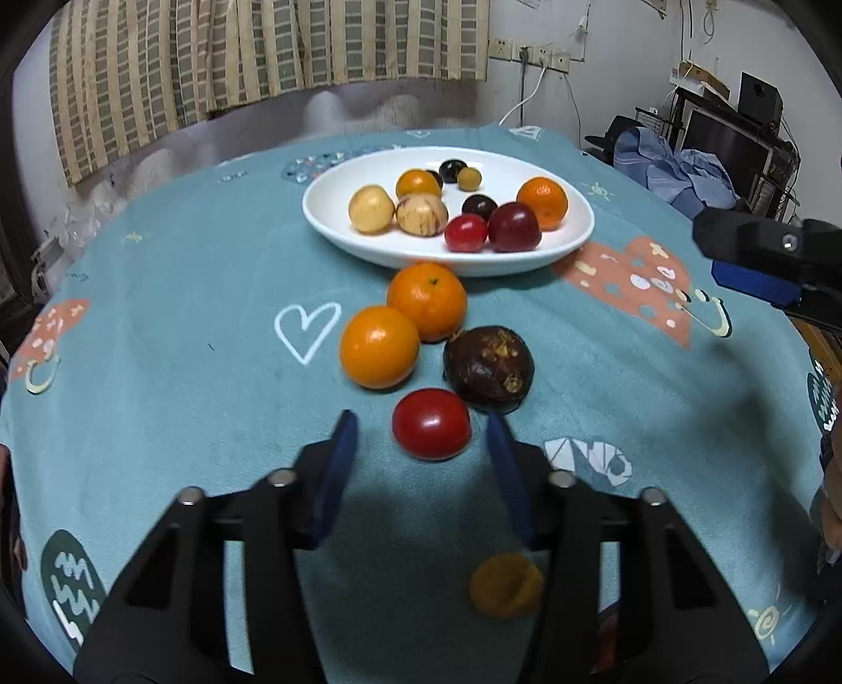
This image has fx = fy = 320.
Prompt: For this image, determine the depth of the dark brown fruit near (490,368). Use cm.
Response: 14.3

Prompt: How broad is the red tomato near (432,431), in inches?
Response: 1.3

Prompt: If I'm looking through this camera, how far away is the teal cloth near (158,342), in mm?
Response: 174

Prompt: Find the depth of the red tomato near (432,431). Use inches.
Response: 4.8

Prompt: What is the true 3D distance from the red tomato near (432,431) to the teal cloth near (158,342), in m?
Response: 0.200

